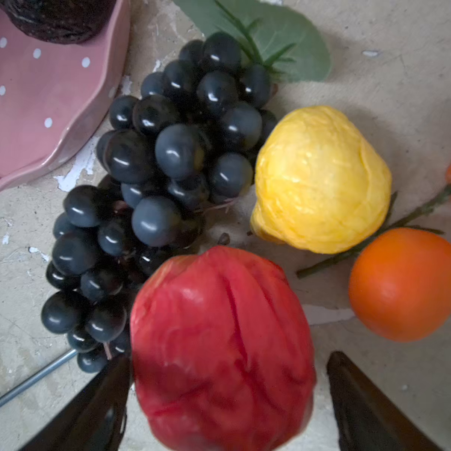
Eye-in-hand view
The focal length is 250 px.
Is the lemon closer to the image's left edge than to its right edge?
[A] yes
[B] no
[B] no
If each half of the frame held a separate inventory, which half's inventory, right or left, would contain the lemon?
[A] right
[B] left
[A] right
